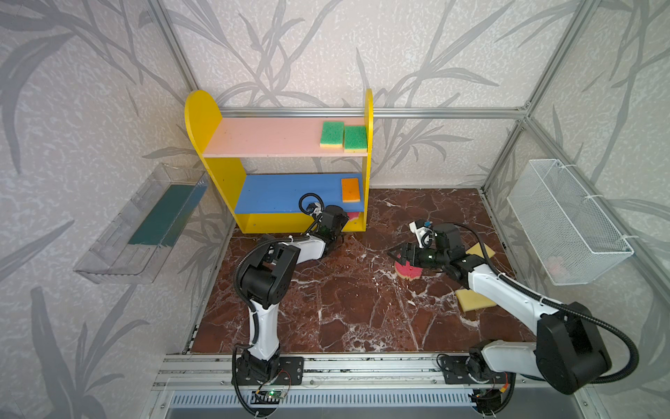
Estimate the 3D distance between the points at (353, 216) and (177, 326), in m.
0.699
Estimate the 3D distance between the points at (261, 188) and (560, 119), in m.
1.087
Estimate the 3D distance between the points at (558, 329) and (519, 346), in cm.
15.8
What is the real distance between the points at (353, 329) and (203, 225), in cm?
67.9
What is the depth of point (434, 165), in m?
1.198
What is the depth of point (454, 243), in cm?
67.0
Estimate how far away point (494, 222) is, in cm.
114.1
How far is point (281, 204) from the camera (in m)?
0.978
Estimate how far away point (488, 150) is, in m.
1.128
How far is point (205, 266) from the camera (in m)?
0.999
